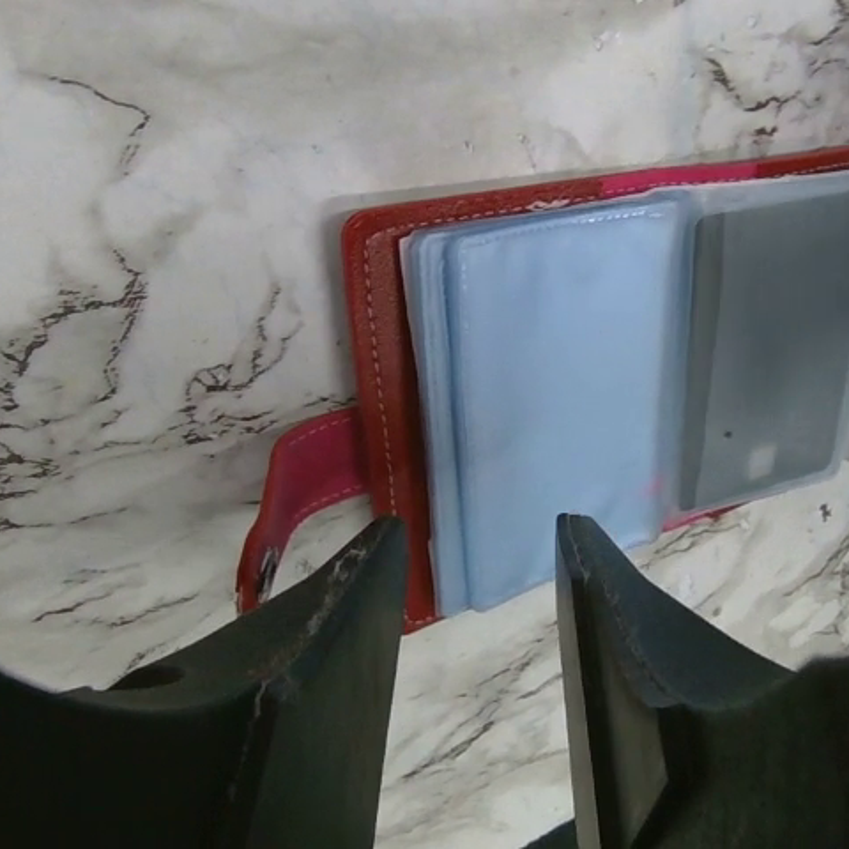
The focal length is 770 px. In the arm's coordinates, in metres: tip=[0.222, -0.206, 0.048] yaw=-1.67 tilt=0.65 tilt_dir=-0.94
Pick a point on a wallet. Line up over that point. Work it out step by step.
Wallet: pixel (673, 328)
Where the gripper would land: (436, 480)
Error right in the image: about 0.064 m
Error up in the image: about 0.024 m
Image right, in the arm's axes = (cos(yaw), sin(yaw)) = (cos(-1.67), sin(-1.67)) = (-0.099, -0.995)
Image up, in the arm's axes = (-sin(yaw), cos(yaw)) = (0.995, -0.099)
Move = error right * image right + error up * image up = 0.064 * (-0.099, -0.995) + 0.024 * (0.995, -0.099) = (0.018, -0.066) m
Target = tip + move = (0.222, -0.206) + (0.018, -0.066) = (0.240, -0.272) m
Distance to move = sqrt(0.018^2 + (-0.066)^2) = 0.068 m
Lined up already (within 0.02 m)? 0.068 >= 0.02, so no
